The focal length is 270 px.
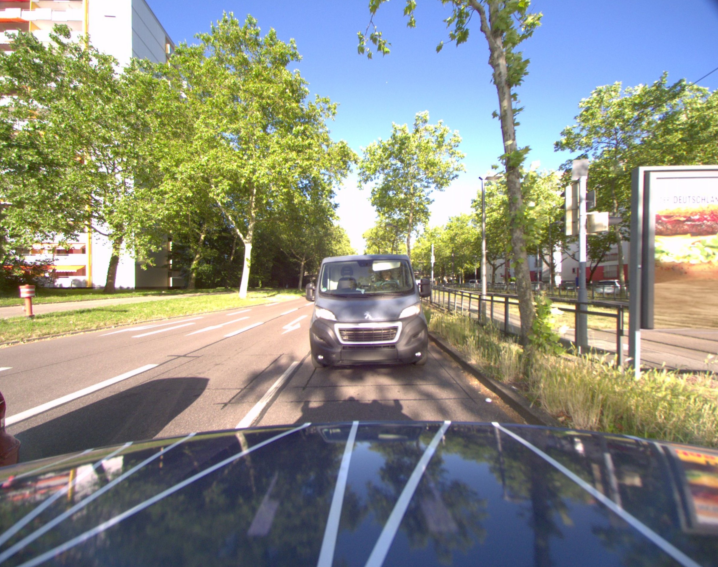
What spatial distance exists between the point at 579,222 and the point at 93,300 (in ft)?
79.1

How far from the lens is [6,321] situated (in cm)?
958

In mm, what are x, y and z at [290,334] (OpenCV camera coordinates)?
(-2364, 1733, 9130)

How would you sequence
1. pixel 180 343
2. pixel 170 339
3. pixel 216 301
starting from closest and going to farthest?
pixel 180 343 → pixel 170 339 → pixel 216 301

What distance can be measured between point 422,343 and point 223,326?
970 cm

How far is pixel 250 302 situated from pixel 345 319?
1856cm

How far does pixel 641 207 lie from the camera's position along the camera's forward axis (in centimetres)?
325

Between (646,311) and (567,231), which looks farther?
(567,231)

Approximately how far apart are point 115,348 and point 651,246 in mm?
11496

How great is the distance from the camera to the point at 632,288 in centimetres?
335

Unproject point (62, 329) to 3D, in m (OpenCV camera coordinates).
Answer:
(-10.38, 1.62, 9.30)

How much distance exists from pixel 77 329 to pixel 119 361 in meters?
5.35

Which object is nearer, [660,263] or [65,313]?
[660,263]

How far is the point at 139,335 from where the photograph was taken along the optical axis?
9516 mm

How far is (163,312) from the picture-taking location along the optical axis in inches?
539

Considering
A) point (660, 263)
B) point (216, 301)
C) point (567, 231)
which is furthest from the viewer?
point (216, 301)

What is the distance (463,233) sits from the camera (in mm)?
41214

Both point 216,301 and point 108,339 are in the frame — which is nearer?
point 108,339

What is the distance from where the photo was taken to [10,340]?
7.80 meters

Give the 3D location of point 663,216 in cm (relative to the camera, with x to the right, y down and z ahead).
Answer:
(355, -79, 324)

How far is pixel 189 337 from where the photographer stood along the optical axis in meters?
9.06

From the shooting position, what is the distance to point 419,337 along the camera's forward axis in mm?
4305

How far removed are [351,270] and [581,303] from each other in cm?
469
